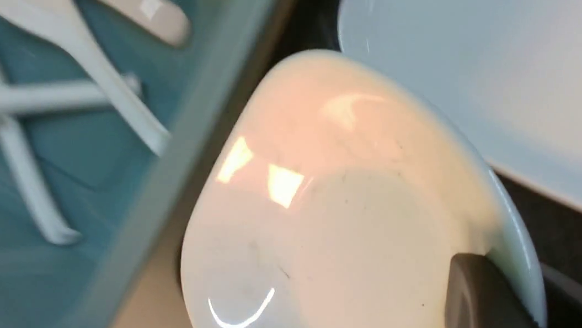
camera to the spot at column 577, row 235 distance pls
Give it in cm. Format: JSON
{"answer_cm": 24.4}
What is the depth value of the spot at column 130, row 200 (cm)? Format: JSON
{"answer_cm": 29.7}
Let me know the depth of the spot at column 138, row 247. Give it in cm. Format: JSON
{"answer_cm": 19.7}
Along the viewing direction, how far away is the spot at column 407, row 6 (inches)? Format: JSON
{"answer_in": 9.9}
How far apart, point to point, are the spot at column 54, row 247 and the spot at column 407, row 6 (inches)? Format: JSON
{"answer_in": 9.5}
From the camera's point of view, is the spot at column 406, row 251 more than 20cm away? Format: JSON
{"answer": false}
